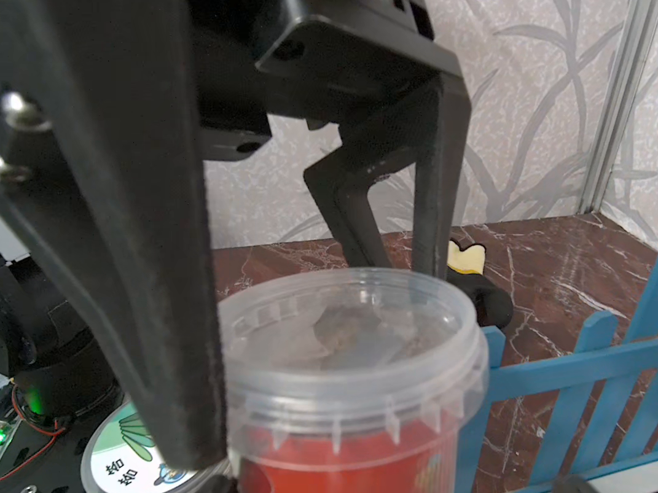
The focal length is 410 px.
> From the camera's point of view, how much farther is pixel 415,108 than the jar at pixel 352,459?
The gap is 5.4 cm.
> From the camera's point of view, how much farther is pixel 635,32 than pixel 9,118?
The gap is 51.8 cm.
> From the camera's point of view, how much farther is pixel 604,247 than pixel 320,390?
The gap is 51.3 cm.
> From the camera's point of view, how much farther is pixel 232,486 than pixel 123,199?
The gap is 2.9 cm.
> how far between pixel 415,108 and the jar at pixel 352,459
It comes to 9.7 cm.
